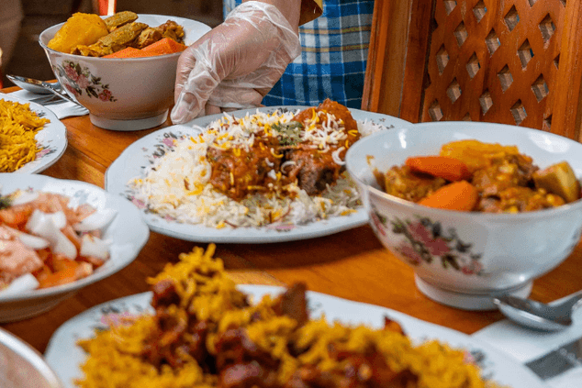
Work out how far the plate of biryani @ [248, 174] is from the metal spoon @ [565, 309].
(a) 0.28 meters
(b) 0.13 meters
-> a
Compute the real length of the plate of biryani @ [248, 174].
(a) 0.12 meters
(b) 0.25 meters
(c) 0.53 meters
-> b
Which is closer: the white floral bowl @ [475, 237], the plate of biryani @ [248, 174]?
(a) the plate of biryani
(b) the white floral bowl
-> b
